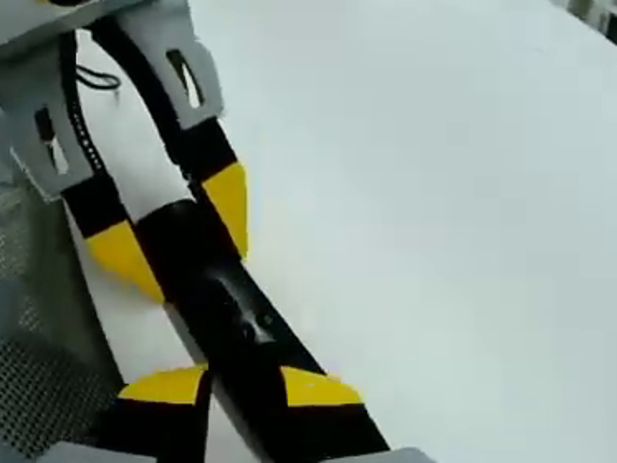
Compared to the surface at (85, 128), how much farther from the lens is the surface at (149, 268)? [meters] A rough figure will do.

0.03m.

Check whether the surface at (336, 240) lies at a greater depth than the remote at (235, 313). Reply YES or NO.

YES.

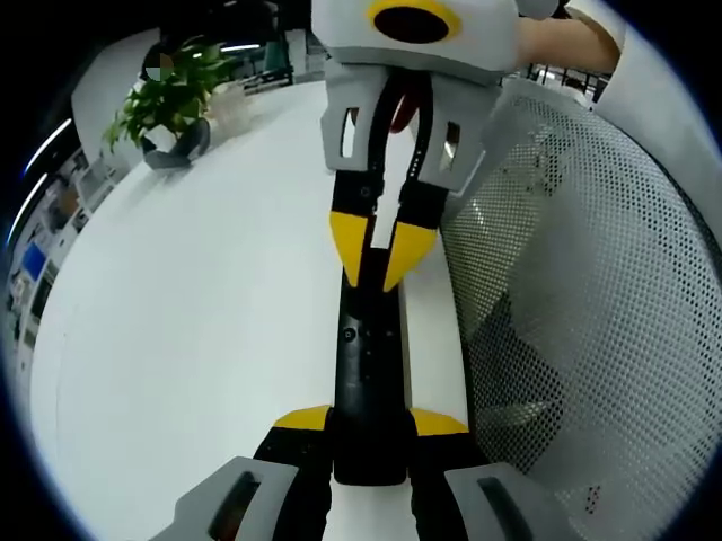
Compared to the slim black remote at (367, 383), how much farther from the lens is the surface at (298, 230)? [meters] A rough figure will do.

0.08m.

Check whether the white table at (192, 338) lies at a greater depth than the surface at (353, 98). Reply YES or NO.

YES.

